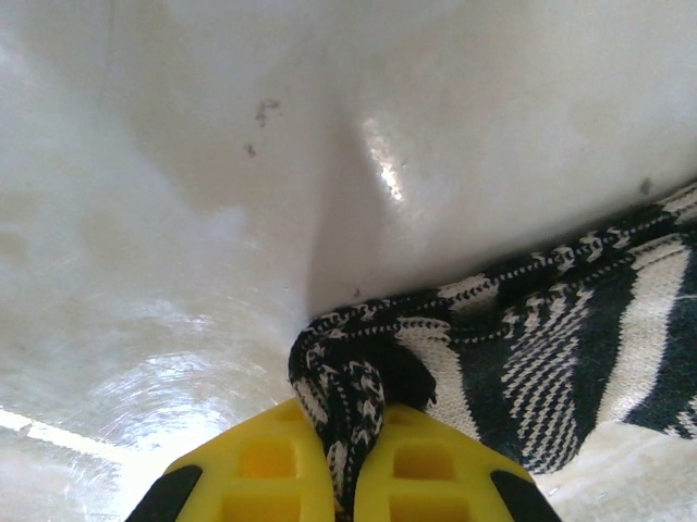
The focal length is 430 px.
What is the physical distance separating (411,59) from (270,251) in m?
0.036

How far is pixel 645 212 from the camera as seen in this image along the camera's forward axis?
83 millimetres

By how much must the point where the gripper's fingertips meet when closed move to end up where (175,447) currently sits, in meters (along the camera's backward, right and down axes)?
(-0.015, -0.043, 0.012)

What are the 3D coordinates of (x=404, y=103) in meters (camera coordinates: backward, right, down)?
(-0.060, 0.009, -0.022)

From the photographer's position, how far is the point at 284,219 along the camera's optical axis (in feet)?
0.225

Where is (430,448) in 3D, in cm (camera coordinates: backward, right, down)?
(-7.0, 1.5, 3.0)

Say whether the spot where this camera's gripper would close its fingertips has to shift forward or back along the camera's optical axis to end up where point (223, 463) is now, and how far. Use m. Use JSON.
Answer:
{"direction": "back", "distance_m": 0.030}

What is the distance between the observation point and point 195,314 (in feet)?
0.258

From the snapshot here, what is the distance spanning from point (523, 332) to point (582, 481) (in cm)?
17.3

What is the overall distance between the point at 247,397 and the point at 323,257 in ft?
0.146

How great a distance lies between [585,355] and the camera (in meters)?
0.098

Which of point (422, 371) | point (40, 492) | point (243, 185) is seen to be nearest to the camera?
point (243, 185)

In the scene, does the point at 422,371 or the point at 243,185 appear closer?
the point at 243,185

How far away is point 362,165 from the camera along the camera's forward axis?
0.213 ft

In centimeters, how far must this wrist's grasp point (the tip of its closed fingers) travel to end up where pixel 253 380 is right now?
2.2

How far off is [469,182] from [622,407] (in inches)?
3.53

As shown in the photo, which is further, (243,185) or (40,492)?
(40,492)

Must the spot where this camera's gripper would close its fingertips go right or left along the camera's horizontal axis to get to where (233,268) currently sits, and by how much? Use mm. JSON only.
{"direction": "left", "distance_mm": 19}

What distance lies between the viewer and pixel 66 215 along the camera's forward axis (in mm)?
60

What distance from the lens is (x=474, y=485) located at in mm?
59

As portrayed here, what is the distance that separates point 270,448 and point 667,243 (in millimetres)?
83

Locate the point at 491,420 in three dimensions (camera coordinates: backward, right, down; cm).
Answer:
(-10.4, 3.7, 3.8)

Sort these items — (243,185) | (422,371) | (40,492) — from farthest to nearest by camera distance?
(40,492)
(422,371)
(243,185)

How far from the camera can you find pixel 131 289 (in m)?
0.071

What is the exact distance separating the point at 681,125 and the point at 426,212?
4.6 centimetres

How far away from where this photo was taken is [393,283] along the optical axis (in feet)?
0.275

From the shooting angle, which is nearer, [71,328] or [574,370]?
[71,328]
